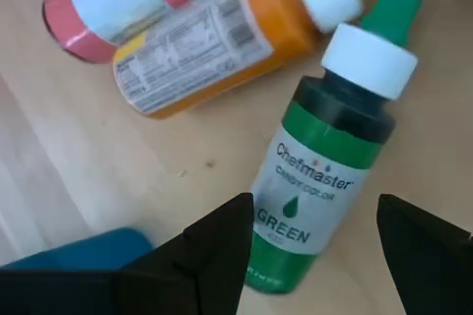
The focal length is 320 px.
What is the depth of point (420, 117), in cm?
11.5
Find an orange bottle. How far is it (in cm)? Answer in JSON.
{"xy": [253, 23], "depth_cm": 10.1}
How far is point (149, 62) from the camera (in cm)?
11.7
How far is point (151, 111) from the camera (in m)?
0.128
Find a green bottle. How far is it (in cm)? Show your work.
Location: (332, 135)
Edges: (290, 105), (379, 150)
Size in pixels = √((379 - 290)² + (150 - 105)²) = 100 px
Real size ≈ 3.0 cm
Distance = focal length · real size / size in pixels = 320 · 3.0 / 100 = 9.6 cm
